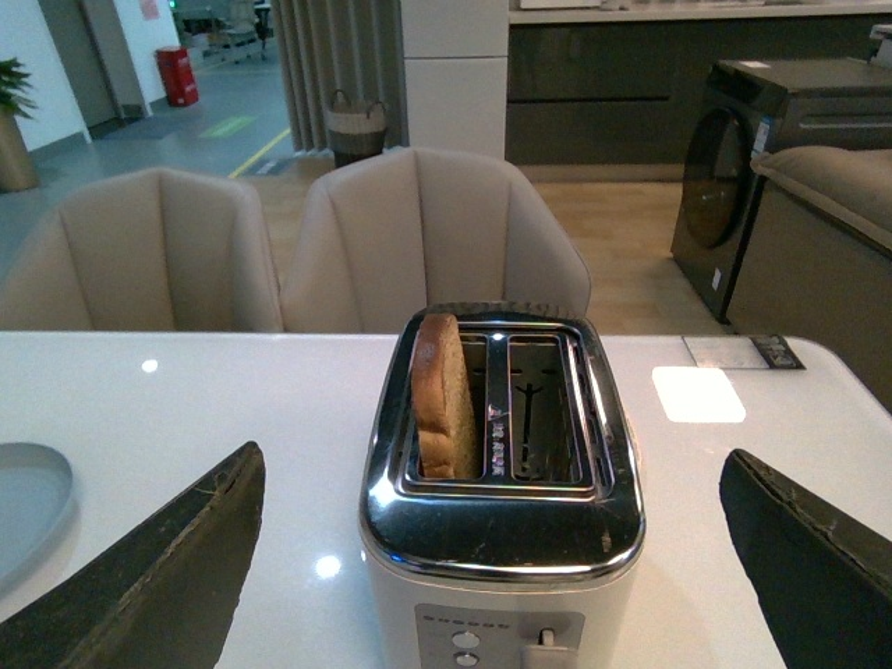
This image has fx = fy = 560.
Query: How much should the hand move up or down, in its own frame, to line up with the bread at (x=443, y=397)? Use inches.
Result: For the arm to point straight at the bread at (x=443, y=397), its up/down shift in the gripper's frame is 4.5 inches down.
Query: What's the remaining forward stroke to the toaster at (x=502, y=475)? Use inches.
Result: Roughly 5.9 inches.
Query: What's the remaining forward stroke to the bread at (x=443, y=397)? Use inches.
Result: Roughly 7.0 inches.
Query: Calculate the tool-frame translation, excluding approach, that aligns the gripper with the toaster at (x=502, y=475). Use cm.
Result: The gripper should go 2.2 centimetres to the right and 14.5 centimetres down.
